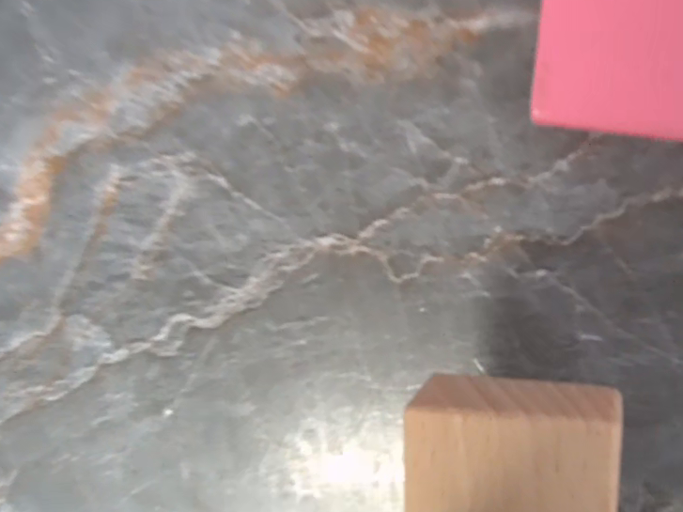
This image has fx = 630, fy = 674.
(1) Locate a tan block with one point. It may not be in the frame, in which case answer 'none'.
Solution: (509, 503)
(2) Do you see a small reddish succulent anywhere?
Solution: no
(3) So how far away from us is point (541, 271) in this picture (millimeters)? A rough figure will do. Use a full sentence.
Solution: In camera coordinates, point (541, 271) has a depth of 101 mm.
